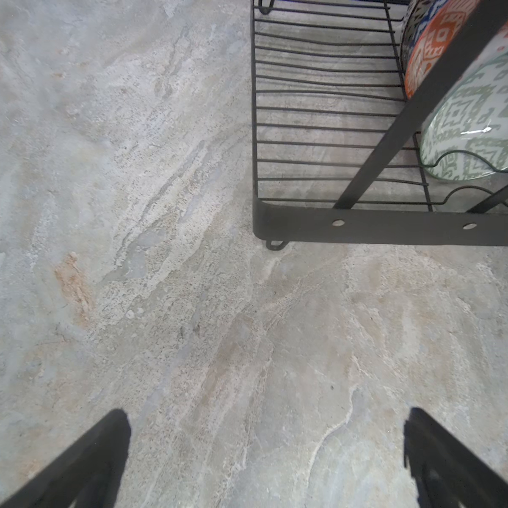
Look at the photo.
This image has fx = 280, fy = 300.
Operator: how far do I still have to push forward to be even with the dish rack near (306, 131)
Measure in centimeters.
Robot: 24.1 cm in the pointing direction.
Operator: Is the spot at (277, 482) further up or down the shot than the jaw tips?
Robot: The spot at (277, 482) is further down in the shot.
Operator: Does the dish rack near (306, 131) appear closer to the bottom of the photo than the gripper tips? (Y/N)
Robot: N.
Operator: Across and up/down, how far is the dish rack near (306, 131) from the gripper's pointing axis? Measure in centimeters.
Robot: The gripper should go 3.8 cm to the right and 6.6 cm up.
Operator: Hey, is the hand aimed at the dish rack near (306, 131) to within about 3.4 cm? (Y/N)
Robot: N
